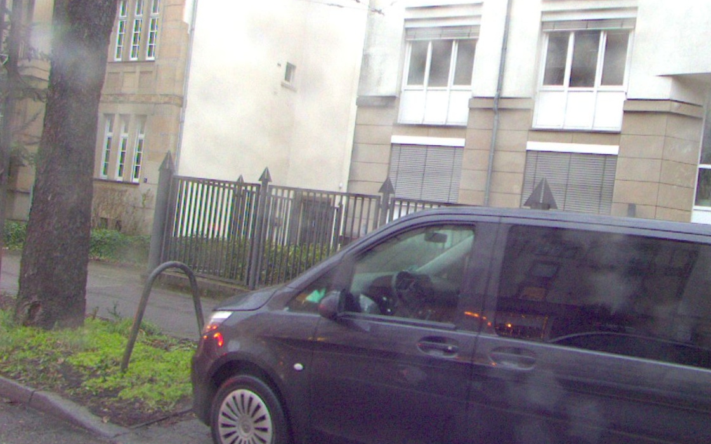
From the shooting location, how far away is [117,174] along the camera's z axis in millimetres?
23103

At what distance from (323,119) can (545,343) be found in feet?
75.9

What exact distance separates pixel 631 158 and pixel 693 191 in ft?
4.82

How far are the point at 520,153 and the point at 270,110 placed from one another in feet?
42.9

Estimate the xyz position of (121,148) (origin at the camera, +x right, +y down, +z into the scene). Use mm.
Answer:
(-8016, -2443, 23195)

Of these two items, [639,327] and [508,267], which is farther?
[508,267]

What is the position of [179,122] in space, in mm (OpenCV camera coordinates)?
(-5689, -3146, 21833)

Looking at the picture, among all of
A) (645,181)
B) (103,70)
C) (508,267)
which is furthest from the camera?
(645,181)

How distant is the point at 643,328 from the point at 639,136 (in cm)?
1144

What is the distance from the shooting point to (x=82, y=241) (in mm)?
6986

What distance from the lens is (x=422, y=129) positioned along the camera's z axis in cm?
1605

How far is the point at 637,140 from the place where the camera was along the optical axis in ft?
42.5

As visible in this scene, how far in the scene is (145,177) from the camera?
22.1m

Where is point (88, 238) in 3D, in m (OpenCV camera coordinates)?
(-2.77, 0.17, 7.03)

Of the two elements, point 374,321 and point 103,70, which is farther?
point 103,70

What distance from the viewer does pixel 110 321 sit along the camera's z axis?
7822 millimetres

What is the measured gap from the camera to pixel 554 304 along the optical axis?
302 centimetres

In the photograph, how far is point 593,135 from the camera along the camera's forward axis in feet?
44.4

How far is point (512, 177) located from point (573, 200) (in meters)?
1.55

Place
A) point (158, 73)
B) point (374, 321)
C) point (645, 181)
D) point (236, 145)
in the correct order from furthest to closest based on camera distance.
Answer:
point (236, 145) > point (158, 73) > point (645, 181) > point (374, 321)

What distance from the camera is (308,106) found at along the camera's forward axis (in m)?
26.1

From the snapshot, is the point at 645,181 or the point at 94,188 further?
the point at 645,181

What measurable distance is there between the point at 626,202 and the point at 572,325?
1112cm
